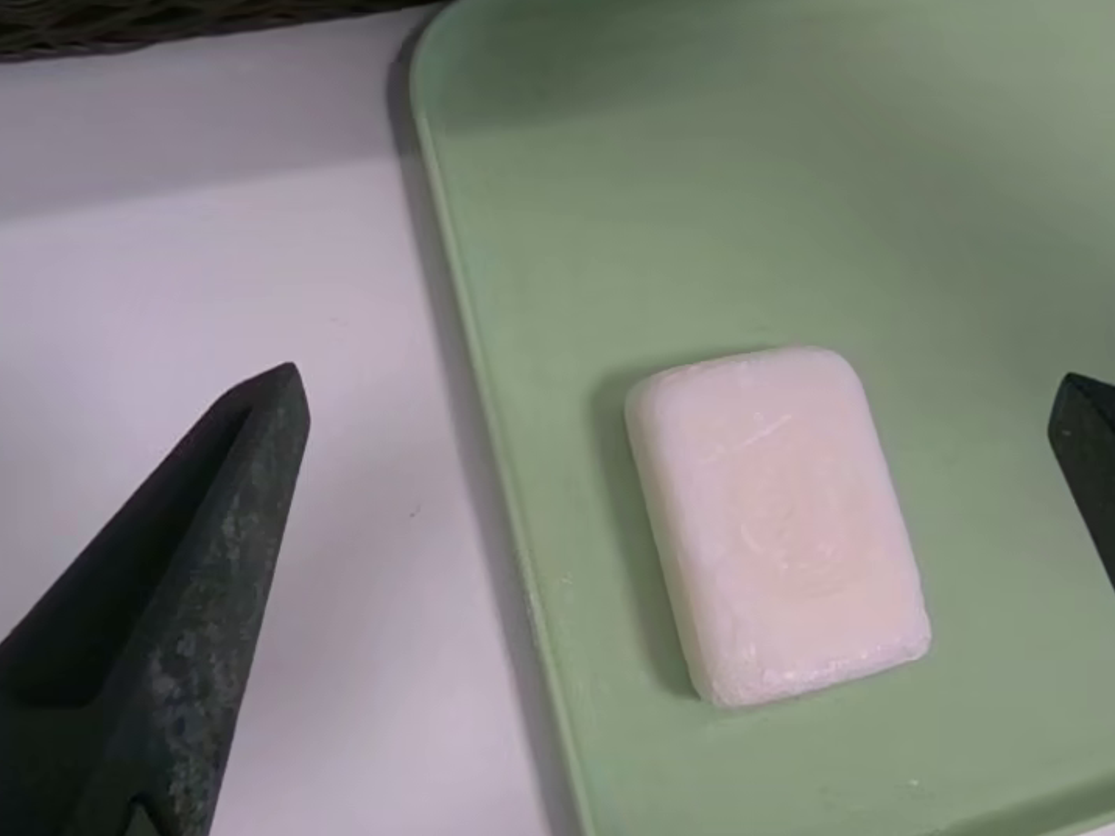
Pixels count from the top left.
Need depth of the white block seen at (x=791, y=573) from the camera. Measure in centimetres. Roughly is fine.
Depth: 25cm.
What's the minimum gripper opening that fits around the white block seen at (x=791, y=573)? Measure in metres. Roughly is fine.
About 0.06m, judging by the image.
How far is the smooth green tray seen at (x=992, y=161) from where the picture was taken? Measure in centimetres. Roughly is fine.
About 32cm.
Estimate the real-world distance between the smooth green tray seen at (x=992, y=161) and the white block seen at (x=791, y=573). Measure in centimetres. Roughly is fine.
Around 16cm, point to point.
